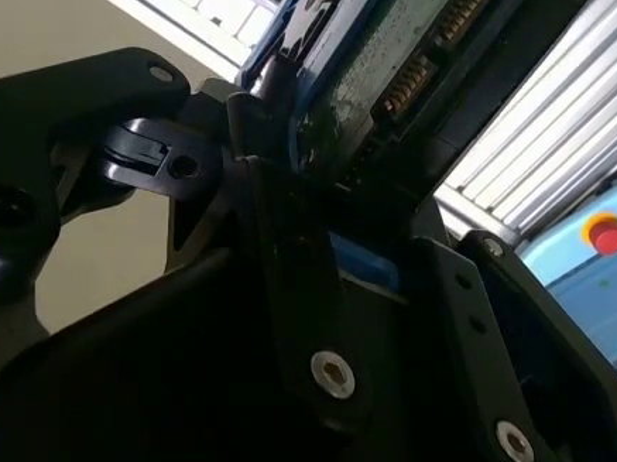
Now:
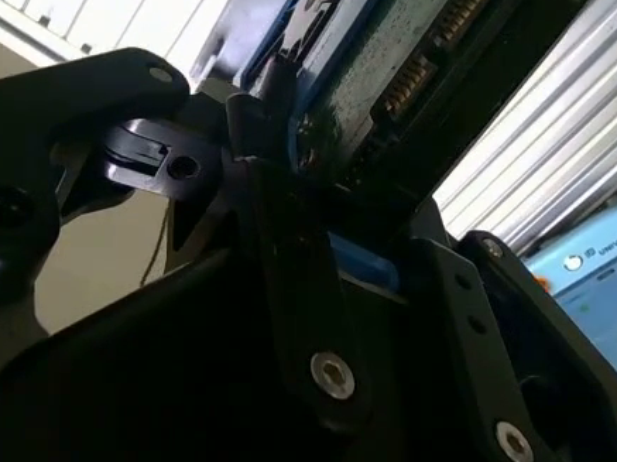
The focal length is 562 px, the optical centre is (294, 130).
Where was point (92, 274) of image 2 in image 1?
[105, 256]
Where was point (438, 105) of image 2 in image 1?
moved
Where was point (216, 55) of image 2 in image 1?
out of view
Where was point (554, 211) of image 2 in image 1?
out of view
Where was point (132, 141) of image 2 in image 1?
moved
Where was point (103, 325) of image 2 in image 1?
on the gripper
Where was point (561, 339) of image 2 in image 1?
on the gripper
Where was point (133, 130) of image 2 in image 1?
moved
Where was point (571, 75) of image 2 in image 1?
out of view
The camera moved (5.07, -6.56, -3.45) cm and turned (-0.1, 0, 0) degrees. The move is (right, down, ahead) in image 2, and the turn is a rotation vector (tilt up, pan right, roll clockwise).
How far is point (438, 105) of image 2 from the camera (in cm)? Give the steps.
In image 1: it moved, so can't triangulate
Estimated depth ≈ 10.4 cm
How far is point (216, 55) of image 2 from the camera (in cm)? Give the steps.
In image 1: out of view, so can't triangulate
Estimated depth ≈ 47.3 cm
